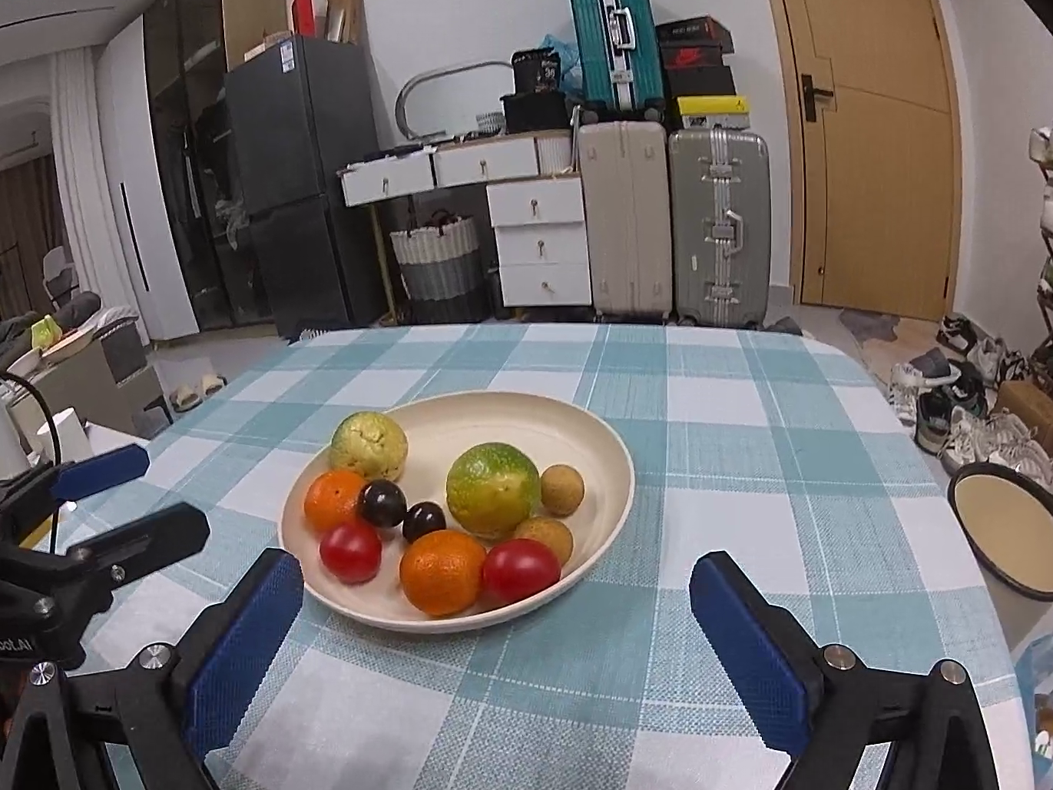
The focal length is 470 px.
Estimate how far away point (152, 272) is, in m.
2.780
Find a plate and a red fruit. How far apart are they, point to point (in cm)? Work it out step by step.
Plate: pixel (442, 426), depth ≈ 35.1 cm
Red fruit: pixel (519, 569), depth ≈ 19.6 cm
Offset across the image ≈ 7.9 cm
Depth offset = 35.1 - 19.6 = 15.5 cm
Distance = √(offset across the image² + depth offset²) = √(7.9² + 15.5²) = 17.4 cm
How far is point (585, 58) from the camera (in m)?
1.344
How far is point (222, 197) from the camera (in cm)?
238.8
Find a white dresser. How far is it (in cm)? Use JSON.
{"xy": [536, 215], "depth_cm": 169.3}
